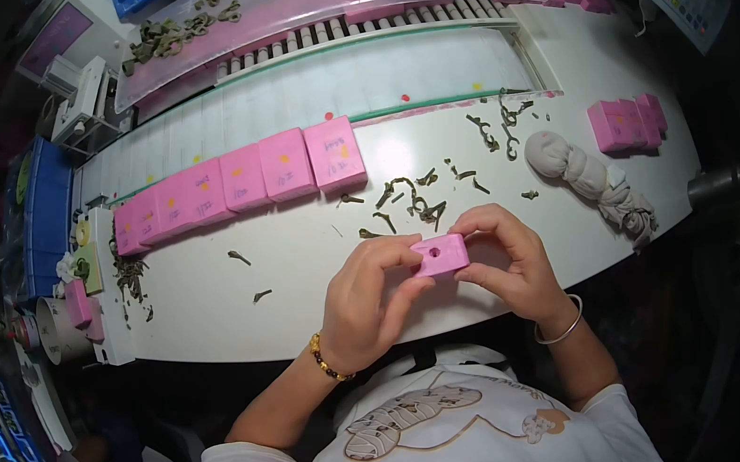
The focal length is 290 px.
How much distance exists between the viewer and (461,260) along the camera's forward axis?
0.790 ft

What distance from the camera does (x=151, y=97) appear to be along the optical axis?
0.349m

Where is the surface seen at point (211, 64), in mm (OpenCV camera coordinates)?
(-243, -259, 345)

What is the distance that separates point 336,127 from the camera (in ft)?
0.978

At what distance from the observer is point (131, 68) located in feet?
0.800

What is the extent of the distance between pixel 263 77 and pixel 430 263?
321 mm

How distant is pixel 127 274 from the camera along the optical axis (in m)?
0.327

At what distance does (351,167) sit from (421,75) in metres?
0.157

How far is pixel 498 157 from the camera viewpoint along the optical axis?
1.043ft

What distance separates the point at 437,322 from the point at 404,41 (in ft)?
1.179

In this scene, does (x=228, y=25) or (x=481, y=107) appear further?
(x=481, y=107)

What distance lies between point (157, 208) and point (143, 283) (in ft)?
0.434

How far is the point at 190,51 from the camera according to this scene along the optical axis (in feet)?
0.812

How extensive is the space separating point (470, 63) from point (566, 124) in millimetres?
160

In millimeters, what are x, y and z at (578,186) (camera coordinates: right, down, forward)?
(259, -49, 285)

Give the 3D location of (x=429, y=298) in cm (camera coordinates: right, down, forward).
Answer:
(6.6, 7.5, 31.0)

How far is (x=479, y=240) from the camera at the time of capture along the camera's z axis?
0.290 metres

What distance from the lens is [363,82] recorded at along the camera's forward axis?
1.065 feet

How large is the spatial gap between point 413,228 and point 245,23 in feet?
1.013
